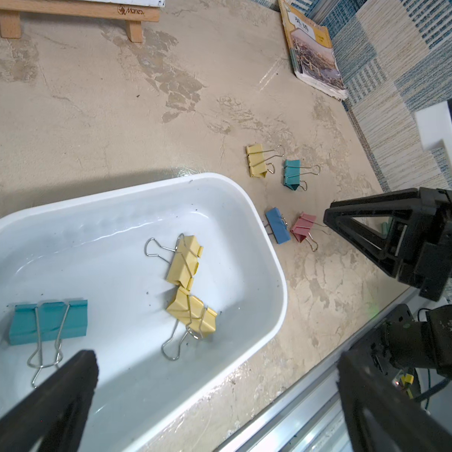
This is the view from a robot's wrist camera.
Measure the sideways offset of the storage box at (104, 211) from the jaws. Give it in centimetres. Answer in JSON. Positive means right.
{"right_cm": -9.6}
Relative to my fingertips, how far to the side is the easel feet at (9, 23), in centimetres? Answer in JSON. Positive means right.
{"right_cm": -22.8}
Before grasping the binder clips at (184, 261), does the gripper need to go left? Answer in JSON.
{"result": true}
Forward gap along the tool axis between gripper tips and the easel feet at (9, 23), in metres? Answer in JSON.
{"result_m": 0.273}
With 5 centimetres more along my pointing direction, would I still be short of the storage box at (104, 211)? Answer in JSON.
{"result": true}
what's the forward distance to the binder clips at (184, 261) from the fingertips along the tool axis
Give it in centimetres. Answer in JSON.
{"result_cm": 16.0}
